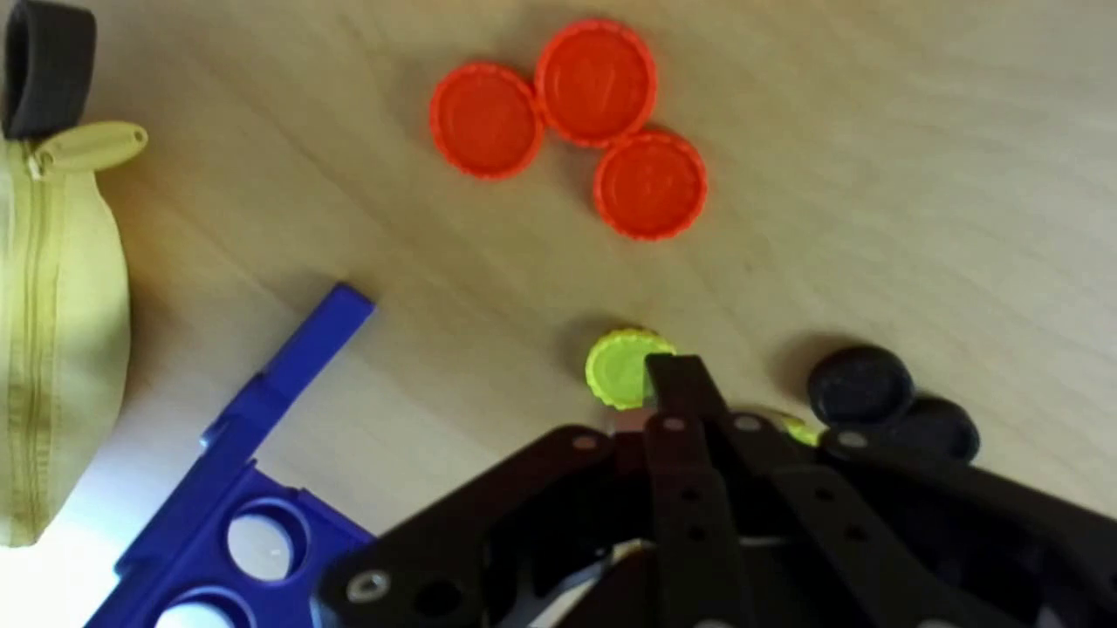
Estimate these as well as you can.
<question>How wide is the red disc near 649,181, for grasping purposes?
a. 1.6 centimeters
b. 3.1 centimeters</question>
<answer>b.</answer>
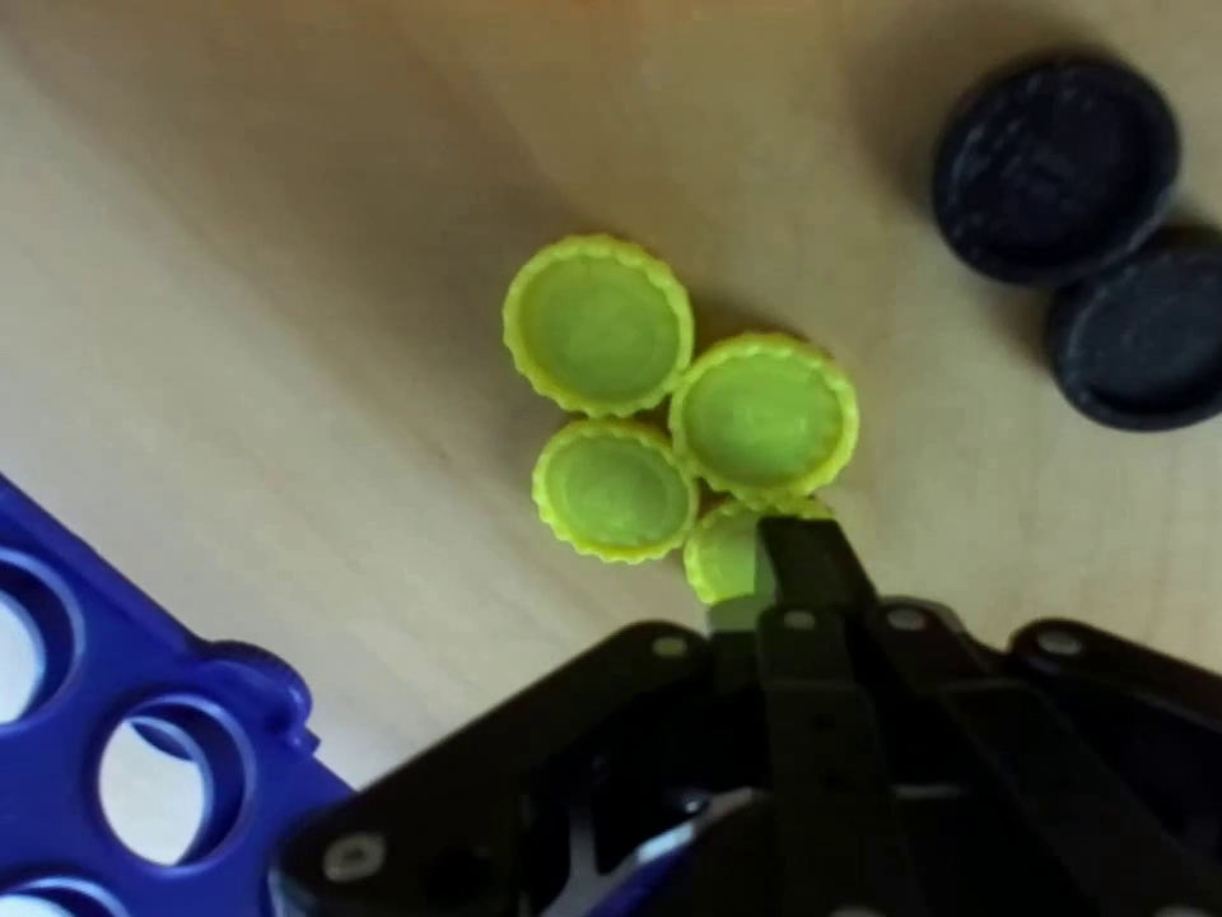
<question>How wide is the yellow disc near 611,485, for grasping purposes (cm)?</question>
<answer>3.0 centimeters.</answer>
